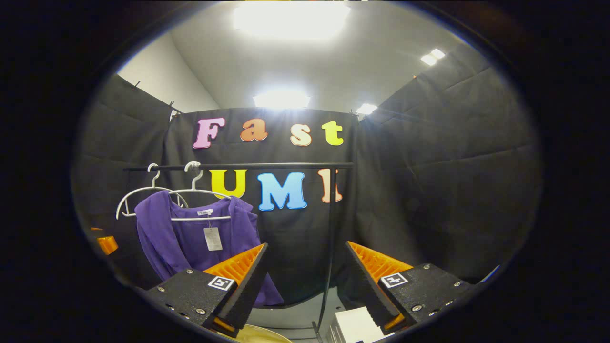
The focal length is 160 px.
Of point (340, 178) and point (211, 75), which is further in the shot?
point (211, 75)

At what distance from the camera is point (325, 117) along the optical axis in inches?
54.39

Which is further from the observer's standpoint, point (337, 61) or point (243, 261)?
point (337, 61)

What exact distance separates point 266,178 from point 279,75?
93.77 inches

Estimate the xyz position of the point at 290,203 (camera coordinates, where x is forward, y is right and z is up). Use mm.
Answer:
(1104, -112, -232)

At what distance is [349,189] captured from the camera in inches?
47.55

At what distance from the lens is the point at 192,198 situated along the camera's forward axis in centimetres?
93.5

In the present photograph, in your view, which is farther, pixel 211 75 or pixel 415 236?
pixel 211 75

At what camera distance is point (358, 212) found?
1121 mm

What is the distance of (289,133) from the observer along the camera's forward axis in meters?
1.25

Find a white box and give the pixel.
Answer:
(355,327)

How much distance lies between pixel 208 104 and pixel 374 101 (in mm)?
3743

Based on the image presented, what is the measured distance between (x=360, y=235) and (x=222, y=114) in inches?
66.32

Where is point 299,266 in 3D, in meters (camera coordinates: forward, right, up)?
(0.985, -0.047, -0.798)

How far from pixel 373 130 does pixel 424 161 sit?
0.65 meters

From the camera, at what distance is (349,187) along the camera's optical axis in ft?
3.98

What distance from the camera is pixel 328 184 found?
1206 mm

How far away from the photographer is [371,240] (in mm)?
907
